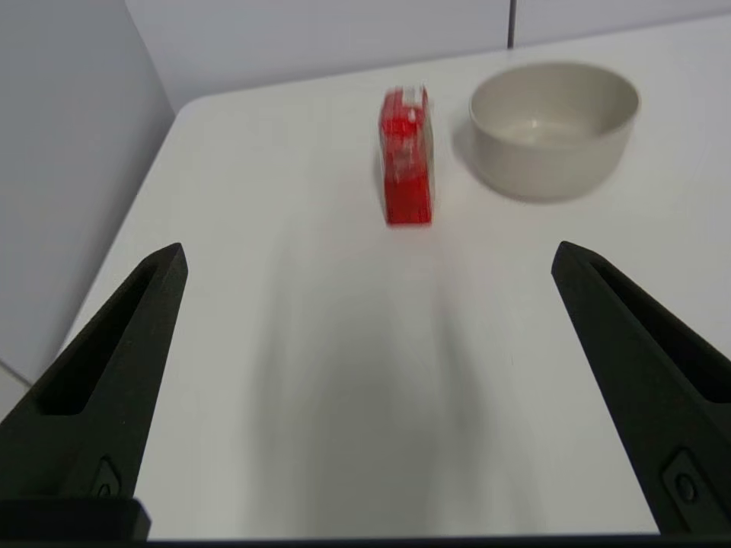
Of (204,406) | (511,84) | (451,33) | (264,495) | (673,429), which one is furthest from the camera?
(451,33)

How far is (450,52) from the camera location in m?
0.546

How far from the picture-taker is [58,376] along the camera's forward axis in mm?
78

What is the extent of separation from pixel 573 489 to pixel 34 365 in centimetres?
34.3

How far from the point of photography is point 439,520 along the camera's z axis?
9.20 inches

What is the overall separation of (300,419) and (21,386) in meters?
0.195

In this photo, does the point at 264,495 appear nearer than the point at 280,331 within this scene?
Yes

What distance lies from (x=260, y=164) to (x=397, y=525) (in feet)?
1.106

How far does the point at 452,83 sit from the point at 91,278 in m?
0.389

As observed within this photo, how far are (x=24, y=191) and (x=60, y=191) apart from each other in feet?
0.134

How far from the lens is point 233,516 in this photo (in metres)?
0.247

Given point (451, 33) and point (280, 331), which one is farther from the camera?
point (451, 33)

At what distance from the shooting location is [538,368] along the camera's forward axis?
0.280m

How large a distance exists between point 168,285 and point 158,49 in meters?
0.545

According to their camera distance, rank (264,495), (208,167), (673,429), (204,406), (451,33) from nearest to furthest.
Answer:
(673,429)
(264,495)
(204,406)
(208,167)
(451,33)

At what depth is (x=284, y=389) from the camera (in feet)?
0.961

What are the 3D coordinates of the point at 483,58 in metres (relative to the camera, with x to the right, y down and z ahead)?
(0.124, -0.228, 0.529)

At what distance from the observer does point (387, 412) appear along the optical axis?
0.274 meters

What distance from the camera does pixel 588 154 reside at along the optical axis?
0.324 metres

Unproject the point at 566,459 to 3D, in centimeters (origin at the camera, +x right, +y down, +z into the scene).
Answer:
(9.9, 9.1, 24.5)

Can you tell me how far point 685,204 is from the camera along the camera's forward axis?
1.140 feet

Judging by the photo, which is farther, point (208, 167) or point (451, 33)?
point (451, 33)

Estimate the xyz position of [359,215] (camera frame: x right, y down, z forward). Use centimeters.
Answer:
(-0.6, -4.6, 38.9)
